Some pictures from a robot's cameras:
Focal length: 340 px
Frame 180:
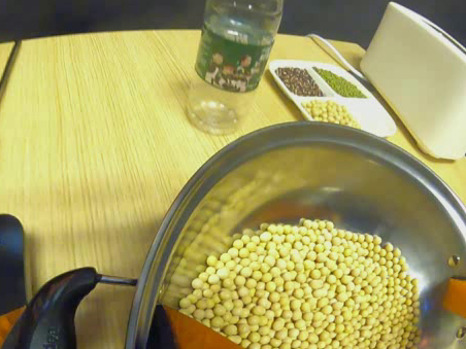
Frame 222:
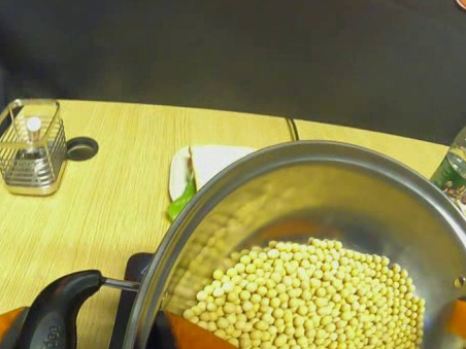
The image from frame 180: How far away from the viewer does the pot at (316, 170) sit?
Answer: The pot at (316, 170) sits about 230 mm away.
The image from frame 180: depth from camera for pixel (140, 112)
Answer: It's about 309 mm away.
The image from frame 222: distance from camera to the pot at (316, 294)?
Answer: I'd say 217 mm.
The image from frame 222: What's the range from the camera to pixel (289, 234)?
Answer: Maybe 244 mm.
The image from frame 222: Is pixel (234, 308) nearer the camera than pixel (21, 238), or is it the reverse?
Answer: Pixel (234, 308), by the look of it.
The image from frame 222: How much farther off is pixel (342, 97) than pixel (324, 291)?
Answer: Roughly 424 mm.
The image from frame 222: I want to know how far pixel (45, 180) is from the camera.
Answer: 352 mm.
